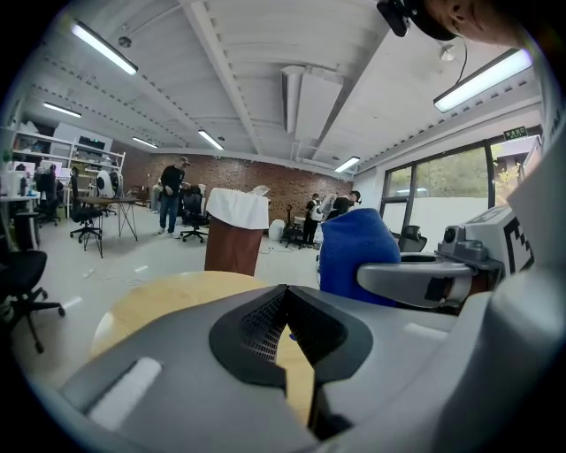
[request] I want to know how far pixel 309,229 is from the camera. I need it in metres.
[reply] About 3.607 metres.
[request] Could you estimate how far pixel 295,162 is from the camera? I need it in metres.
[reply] Estimated at 4.129 metres.
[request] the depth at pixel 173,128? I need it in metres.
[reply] Roughly 2.675 metres from the viewpoint.
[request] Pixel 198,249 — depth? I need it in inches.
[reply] The camera is 82.1 inches from pixel 198,249.
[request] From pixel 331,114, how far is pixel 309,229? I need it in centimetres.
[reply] Estimated: 270.8 centimetres.
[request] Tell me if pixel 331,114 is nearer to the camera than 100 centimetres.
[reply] nope
